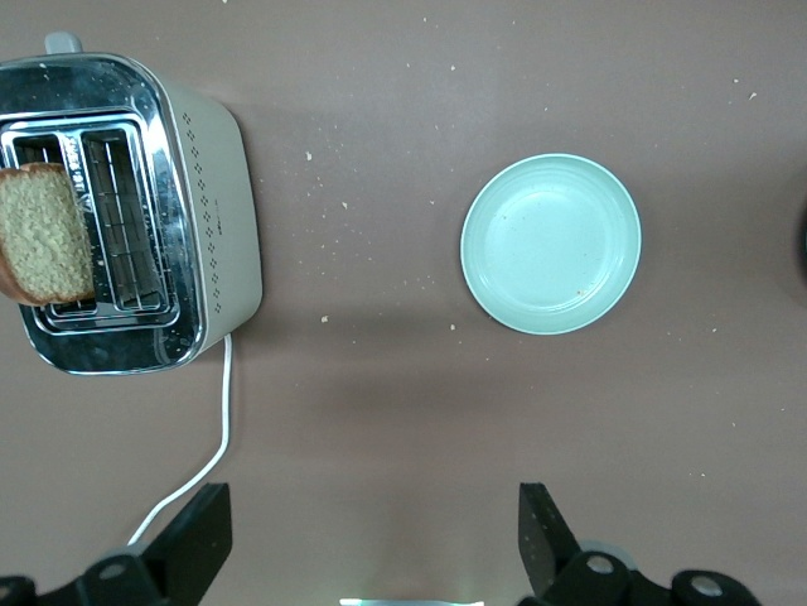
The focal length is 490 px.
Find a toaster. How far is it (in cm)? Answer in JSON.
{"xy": [149, 152], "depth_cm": 36.5}
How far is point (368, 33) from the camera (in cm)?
51.2
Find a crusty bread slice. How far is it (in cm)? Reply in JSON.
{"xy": [46, 261], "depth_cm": 36.6}
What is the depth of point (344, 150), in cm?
53.7
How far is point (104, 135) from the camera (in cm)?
37.0
